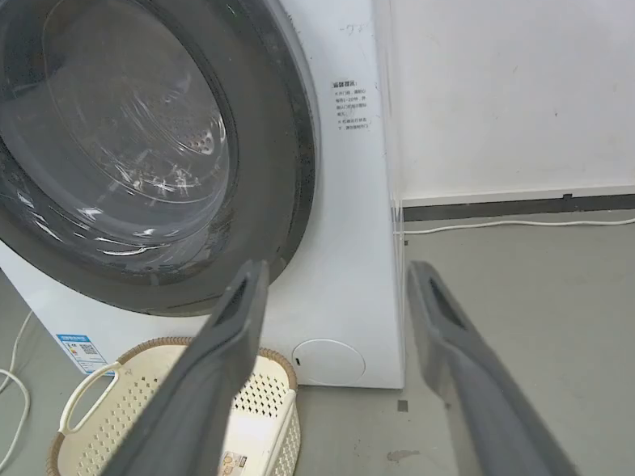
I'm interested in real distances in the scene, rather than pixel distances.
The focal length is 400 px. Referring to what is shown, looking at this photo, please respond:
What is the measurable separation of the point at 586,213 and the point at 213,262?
899 mm

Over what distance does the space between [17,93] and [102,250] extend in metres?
0.21

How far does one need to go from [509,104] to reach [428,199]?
0.915 ft

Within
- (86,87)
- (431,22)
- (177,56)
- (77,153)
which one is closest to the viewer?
(177,56)

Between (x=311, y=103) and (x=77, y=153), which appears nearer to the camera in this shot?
(x=311, y=103)

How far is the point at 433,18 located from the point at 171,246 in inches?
26.60

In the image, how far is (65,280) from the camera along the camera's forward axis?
0.55 meters

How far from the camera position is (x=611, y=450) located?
1.666 ft

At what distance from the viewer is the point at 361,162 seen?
409 mm

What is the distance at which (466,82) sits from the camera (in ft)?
2.76

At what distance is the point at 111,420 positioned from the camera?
0.57 metres

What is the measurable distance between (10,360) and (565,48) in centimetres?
136.8

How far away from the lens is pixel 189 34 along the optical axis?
349 mm

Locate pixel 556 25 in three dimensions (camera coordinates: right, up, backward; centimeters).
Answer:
(46.3, 41.5, -75.6)

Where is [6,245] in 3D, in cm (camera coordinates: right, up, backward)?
(-46.4, -1.1, -58.5)

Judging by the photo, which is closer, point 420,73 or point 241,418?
point 241,418

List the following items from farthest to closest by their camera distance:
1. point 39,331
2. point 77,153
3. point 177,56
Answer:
point 39,331 > point 77,153 > point 177,56

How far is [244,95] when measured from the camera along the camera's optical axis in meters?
0.36

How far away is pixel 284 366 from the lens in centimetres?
53.7

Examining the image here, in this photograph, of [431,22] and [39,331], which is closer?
[431,22]

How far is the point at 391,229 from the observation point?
0.45 meters

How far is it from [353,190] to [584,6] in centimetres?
67.6

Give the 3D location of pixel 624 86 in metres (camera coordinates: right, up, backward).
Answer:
(0.630, 0.314, -0.790)
